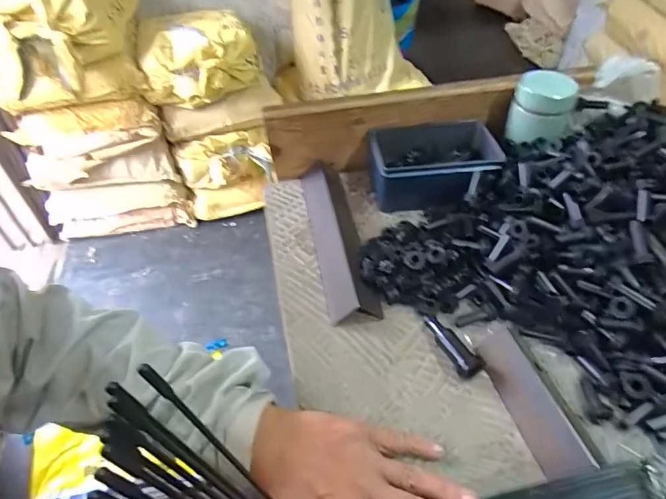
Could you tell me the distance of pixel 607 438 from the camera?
341 mm

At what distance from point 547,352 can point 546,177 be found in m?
0.186

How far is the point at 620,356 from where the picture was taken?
1.236 ft

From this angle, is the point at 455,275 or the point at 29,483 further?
the point at 29,483

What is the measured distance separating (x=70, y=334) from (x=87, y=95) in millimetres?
1550

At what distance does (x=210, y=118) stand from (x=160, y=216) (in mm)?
465

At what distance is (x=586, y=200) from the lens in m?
0.435

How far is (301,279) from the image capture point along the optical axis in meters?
0.471

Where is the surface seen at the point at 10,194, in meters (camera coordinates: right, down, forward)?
(-1.151, -0.196, 1.628)

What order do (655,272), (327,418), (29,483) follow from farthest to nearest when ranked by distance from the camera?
(29,483), (655,272), (327,418)

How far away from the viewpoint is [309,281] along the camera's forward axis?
0.469 meters

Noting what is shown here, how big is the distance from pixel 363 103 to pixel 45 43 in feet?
4.489

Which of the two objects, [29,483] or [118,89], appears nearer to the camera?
[29,483]

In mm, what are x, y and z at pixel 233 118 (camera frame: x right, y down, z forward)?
(-402, -533, 1837)

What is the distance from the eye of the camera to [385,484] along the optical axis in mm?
299

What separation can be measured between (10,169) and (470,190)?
5.774 ft

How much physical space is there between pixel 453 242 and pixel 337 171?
0.228 meters

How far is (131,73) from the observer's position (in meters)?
1.594

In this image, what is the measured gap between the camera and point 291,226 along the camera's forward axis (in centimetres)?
53.7

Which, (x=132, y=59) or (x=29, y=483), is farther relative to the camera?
(x=132, y=59)

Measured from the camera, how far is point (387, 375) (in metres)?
0.386

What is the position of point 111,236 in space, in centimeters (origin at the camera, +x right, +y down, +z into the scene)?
(-90.7, -5.4, 186.0)

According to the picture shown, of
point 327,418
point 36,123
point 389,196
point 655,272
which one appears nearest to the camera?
point 327,418
